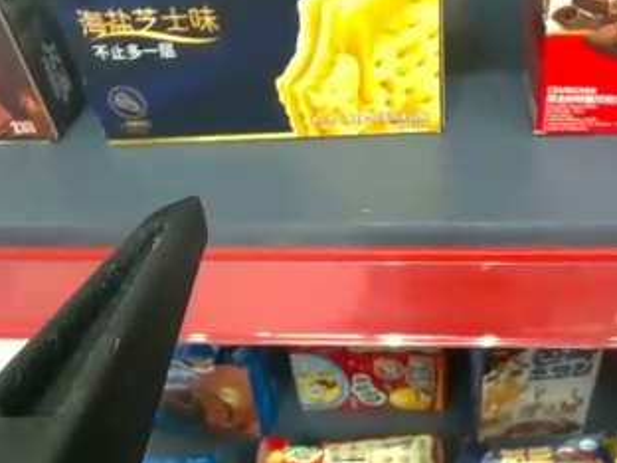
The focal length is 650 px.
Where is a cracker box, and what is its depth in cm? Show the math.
Pixel: (250, 4)
Edges: (58, 18), (440, 18)
Size in the image = 440 - 58 = 382 px
Real size ≈ 15.6 cm
Distance from the camera = focal length × real size / size in the image = 650 × 15.6 / 382 = 26.5 cm
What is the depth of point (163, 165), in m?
0.29
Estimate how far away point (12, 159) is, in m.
0.30
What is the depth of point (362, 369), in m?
0.58
